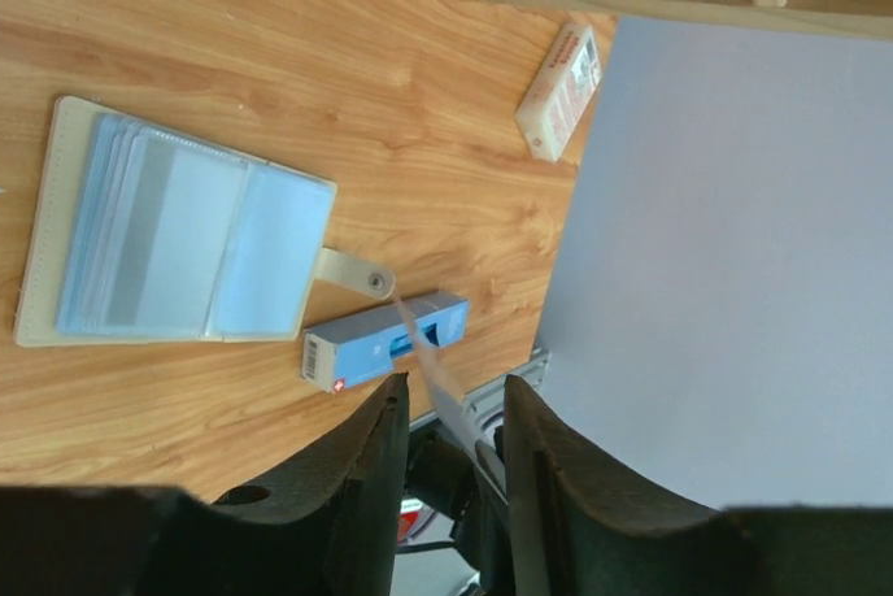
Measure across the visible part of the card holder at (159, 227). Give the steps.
Actual size: about 18.9 cm
Edge pixels: (35, 219), (379, 280)
Apparent size = sqrt((379 - 35)^2 + (280 - 219)^2) = 349 px
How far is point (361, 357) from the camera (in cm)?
38.5
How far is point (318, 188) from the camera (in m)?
0.336
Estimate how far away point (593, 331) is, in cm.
74.7
